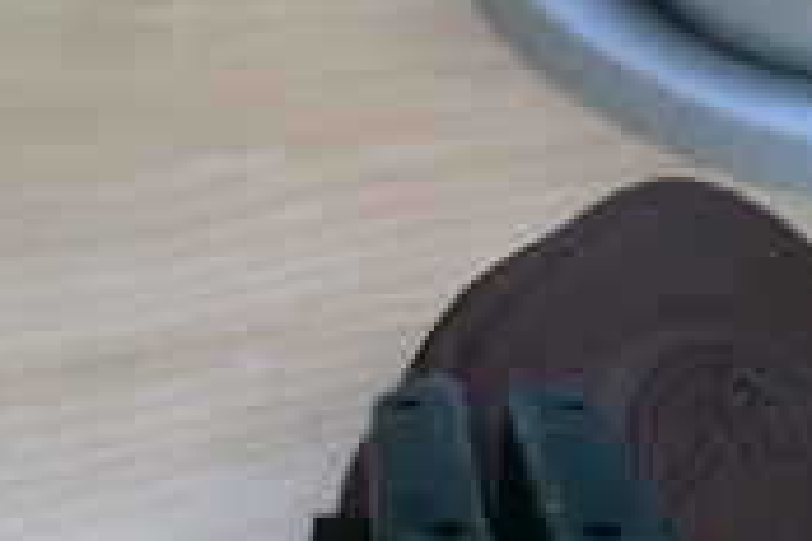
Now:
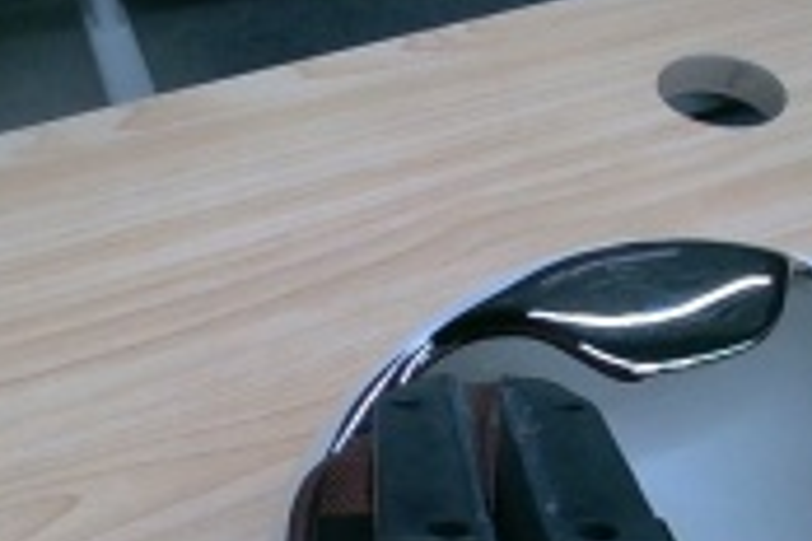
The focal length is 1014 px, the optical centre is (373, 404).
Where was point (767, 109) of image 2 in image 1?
out of view
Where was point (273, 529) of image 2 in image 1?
out of view
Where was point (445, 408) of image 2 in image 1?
on the gripper
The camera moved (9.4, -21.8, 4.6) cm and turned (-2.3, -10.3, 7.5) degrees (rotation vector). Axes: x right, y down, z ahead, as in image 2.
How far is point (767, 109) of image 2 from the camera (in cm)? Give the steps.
Match in image 1: out of view, so can't triangulate
Depth by eye ≈ 40.1 cm
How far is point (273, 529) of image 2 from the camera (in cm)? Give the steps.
Match in image 1: out of view, so can't triangulate
Depth by eye ≈ 26.8 cm
